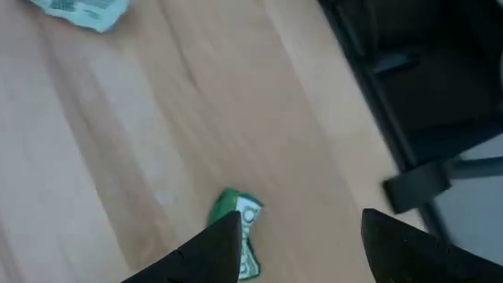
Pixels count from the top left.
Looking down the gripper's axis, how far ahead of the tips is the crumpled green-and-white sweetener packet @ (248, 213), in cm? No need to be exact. Estimated 5 centimeters.
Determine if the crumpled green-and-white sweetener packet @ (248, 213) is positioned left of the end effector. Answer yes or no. Yes
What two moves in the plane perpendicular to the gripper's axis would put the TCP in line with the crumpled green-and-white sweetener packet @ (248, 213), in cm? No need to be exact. The gripper should go 2 centimeters left and 2 centimeters down.
